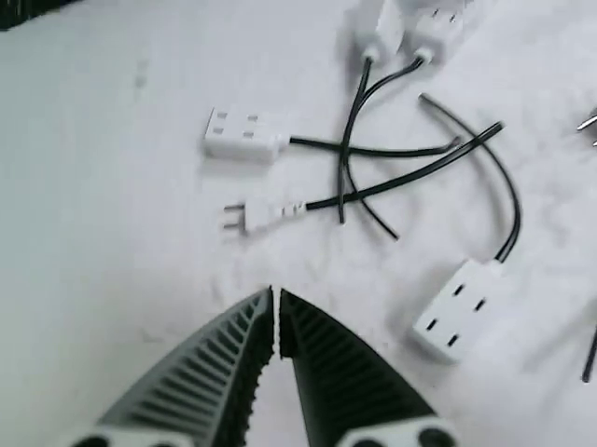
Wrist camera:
### In this picture, how far from the camera is the white plug near (x=461, y=311)? Round it. Use a full sentence.
The camera sees the white plug near (x=461, y=311) at a depth of 8 inches.

### The white plug near (x=461, y=311) — how long is it? Round it. Use a full sentence.
From one end to the other, the white plug near (x=461, y=311) is roughly 2 inches.

